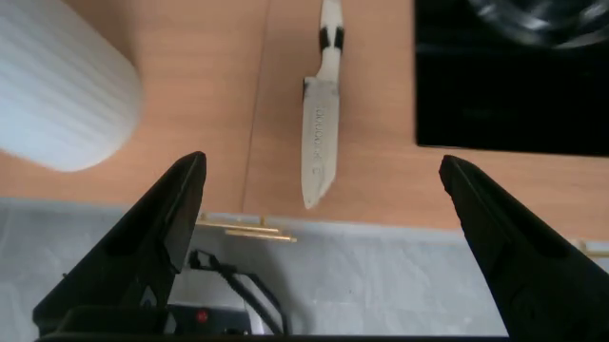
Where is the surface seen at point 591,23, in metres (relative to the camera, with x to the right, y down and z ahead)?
(0.379, -0.193, 0.405)

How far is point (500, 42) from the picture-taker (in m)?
0.411

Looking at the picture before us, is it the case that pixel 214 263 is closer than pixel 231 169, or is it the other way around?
pixel 231 169

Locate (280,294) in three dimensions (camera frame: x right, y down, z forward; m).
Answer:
(-0.077, 0.434, 1.080)

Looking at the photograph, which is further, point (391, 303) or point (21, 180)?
point (391, 303)

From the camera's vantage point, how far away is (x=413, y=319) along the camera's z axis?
1.041 m

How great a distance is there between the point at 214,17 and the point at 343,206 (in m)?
0.327

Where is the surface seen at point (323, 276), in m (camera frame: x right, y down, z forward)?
(0.072, 0.371, 1.078)

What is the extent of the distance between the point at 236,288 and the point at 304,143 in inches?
34.44

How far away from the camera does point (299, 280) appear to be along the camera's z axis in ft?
3.549

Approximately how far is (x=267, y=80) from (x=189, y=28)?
0.143m

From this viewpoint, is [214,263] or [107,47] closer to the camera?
[107,47]

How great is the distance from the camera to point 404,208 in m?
0.357

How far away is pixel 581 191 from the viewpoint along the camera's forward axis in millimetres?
360

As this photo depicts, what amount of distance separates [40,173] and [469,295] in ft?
3.883

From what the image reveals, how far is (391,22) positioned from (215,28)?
248 millimetres

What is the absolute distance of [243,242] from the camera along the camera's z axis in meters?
1.108

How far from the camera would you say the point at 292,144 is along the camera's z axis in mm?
385

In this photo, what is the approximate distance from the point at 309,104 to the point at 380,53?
125mm

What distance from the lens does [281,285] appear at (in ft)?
3.553

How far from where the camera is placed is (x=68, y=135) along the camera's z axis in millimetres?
309
